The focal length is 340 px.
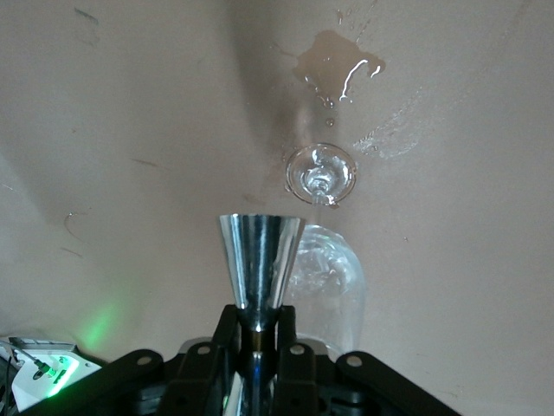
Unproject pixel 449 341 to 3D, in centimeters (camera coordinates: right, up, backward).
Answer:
(23.8, -18.2, -46.6)

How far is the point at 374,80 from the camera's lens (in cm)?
26.9

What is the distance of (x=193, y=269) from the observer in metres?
0.46

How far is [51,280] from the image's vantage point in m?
0.54

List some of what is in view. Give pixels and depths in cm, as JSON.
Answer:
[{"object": "shiny metal measuring cup", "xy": [258, 259], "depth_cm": 13.4}]

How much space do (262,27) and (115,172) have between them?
8.97 inches

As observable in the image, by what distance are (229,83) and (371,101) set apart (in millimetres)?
122

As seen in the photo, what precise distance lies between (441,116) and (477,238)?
0.15 m

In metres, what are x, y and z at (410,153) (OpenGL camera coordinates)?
(0.119, 0.052, -0.303)

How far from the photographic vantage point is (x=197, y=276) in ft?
1.53

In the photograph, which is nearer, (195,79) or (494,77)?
(494,77)

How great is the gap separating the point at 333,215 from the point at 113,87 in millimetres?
249

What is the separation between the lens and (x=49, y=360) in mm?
673

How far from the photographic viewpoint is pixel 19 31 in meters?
0.29

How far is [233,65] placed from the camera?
0.919 feet

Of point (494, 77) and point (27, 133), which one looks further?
point (27, 133)

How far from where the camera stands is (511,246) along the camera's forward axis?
34.8cm

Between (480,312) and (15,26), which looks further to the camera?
(480,312)
